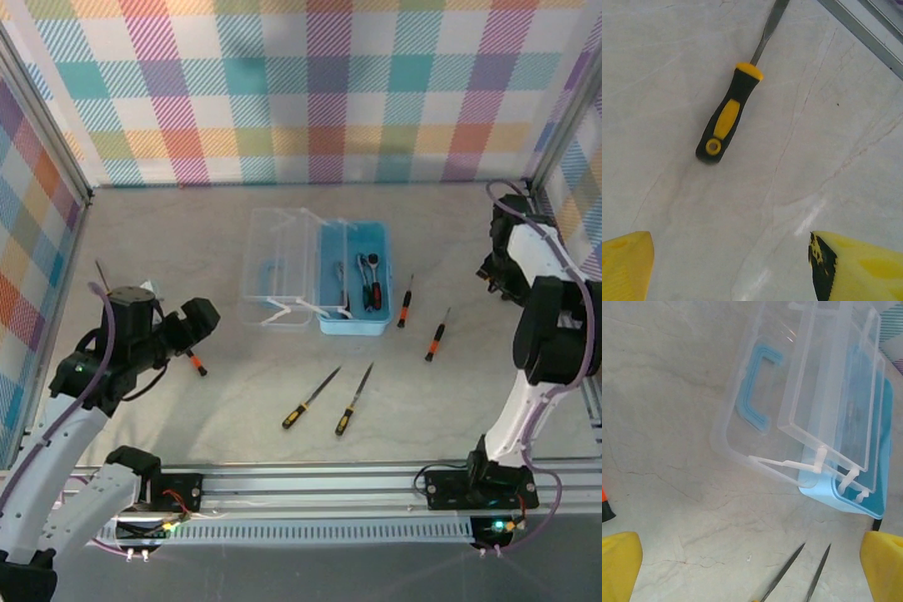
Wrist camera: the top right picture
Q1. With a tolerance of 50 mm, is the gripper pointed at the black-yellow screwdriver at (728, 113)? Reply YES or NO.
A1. YES

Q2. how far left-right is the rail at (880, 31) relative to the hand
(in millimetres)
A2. Maybe 96 mm right.

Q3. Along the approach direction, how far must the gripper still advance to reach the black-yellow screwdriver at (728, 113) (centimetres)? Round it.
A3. Approx. 6 cm.

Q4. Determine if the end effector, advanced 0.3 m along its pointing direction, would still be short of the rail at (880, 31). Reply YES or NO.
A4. NO

